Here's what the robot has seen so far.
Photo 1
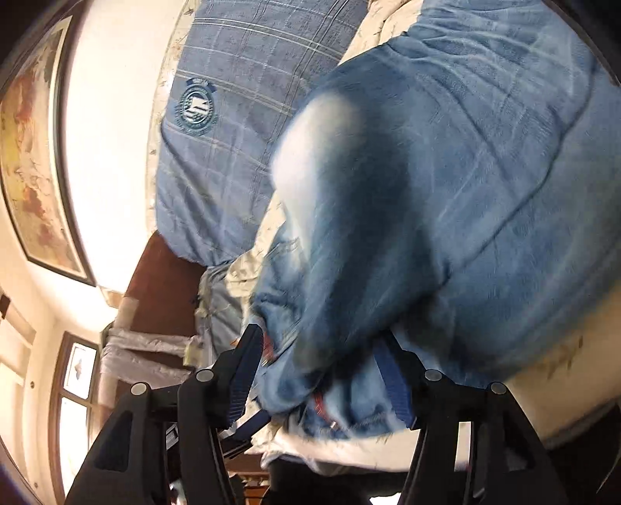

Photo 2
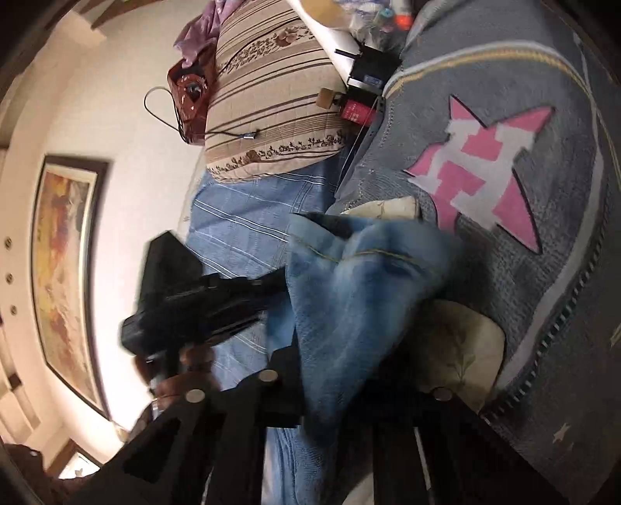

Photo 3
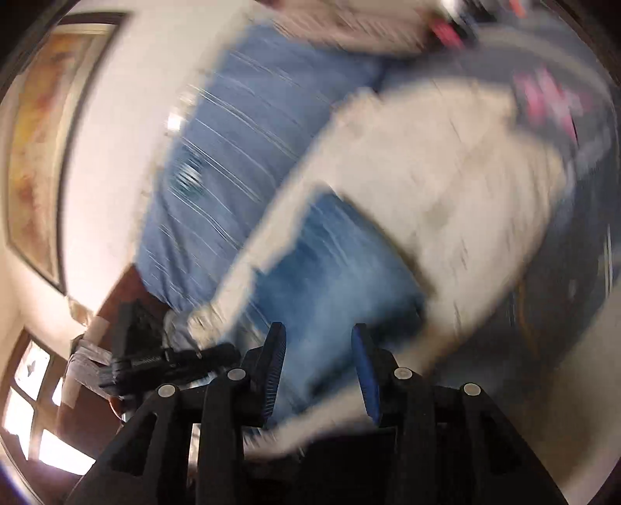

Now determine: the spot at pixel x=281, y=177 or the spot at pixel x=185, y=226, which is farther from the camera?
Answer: the spot at pixel x=185, y=226
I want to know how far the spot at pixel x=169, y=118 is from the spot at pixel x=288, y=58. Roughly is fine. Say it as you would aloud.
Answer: fifty-four centimetres
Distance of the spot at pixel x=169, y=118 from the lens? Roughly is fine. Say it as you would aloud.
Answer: sixty-eight centimetres
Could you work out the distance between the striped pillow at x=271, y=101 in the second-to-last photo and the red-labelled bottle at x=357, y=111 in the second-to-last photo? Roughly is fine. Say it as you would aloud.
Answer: sixteen centimetres
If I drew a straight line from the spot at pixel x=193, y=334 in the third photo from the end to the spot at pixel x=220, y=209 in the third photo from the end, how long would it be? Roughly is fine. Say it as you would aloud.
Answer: forty-two centimetres
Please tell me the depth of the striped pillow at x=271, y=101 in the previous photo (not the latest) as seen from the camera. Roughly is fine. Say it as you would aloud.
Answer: thirty-seven centimetres
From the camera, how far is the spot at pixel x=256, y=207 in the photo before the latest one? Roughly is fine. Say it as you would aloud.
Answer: sixty centimetres
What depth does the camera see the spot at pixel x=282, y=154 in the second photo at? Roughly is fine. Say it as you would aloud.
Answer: forty-one centimetres
